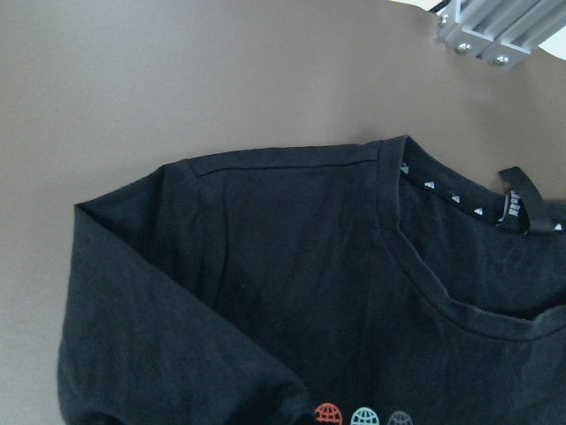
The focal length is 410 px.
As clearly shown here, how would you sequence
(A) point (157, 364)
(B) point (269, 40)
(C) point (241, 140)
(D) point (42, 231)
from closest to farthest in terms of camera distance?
(A) point (157, 364) < (D) point (42, 231) < (C) point (241, 140) < (B) point (269, 40)

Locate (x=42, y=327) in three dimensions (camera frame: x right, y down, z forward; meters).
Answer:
(-0.127, 0.059, 0.216)

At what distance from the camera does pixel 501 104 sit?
0.323 meters

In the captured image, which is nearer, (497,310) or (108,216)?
(108,216)

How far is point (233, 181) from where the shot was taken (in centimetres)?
25.5

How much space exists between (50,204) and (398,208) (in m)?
0.210

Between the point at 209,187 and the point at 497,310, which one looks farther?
the point at 497,310

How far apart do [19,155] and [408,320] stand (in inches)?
9.86

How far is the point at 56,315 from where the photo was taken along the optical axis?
0.219 metres

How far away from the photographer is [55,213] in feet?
0.756

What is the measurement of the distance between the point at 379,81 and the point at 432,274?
143 mm

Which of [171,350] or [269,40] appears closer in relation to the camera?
[171,350]

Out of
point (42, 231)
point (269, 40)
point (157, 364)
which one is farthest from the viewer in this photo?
point (269, 40)

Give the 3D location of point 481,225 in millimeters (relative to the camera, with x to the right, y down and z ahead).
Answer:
(139, 7, 288)

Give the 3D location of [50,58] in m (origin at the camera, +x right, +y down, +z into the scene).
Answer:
(-0.142, -0.095, 0.250)

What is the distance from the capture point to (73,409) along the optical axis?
0.191 m

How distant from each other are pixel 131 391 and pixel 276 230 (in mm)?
119

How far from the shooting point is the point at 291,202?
26.3cm

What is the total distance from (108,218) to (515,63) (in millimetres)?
316

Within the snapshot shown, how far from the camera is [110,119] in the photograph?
25.0cm

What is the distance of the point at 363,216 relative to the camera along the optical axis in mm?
269

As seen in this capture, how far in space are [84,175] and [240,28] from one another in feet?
0.475

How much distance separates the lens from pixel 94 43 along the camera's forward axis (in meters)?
0.259
